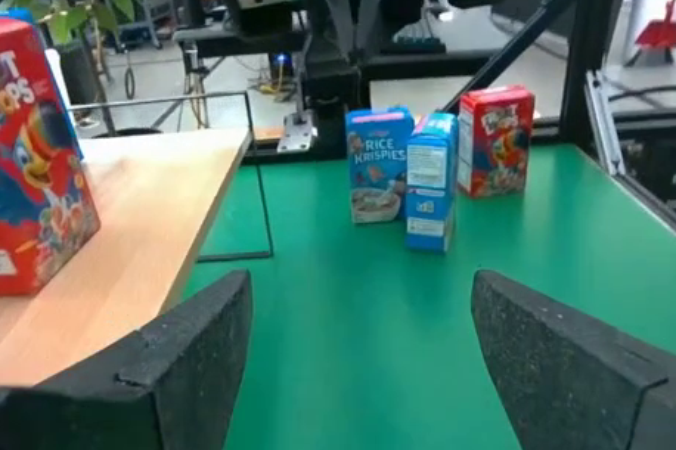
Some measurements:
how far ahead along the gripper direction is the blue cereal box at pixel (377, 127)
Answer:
Around 0.405 metres
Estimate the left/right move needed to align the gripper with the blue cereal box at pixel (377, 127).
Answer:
0.048 metres to the right
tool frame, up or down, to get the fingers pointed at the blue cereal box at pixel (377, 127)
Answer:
Down
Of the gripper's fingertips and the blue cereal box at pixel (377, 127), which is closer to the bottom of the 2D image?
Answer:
The gripper's fingertips
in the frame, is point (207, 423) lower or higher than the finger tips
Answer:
Lower
